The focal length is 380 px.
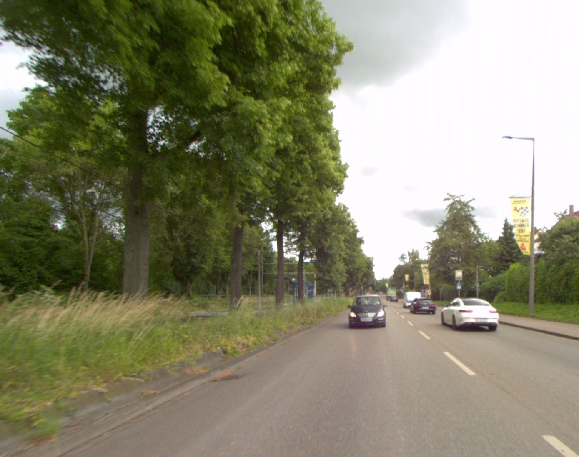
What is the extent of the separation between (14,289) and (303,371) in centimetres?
2303

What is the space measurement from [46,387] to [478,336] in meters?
13.3

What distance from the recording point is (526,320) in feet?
61.1

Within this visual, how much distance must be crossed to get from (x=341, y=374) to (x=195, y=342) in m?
3.56

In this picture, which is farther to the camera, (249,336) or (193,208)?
(249,336)

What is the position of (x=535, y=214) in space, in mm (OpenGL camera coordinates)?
(14980, 1086, -21047)

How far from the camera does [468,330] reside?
13122 mm

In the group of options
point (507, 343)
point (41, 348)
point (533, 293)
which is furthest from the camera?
point (533, 293)

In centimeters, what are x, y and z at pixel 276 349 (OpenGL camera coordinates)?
(-34, -383, -1192)

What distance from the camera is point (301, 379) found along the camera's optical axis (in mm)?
7376

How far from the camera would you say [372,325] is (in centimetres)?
1660

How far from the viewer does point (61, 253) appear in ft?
101

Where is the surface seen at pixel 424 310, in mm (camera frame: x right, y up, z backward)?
(10421, -6079, -27211)

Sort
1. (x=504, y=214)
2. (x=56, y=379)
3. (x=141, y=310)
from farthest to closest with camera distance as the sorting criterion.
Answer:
1. (x=504, y=214)
2. (x=141, y=310)
3. (x=56, y=379)

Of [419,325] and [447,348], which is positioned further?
[419,325]

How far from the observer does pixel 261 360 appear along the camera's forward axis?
1000 centimetres

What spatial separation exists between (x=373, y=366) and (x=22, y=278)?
23902mm

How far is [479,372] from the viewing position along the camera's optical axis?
6.90 m

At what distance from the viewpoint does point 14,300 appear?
2498 cm

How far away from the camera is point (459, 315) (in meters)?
14.1

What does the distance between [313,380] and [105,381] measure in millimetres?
3426

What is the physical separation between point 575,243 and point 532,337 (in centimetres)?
1391

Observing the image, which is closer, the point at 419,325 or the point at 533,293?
the point at 419,325
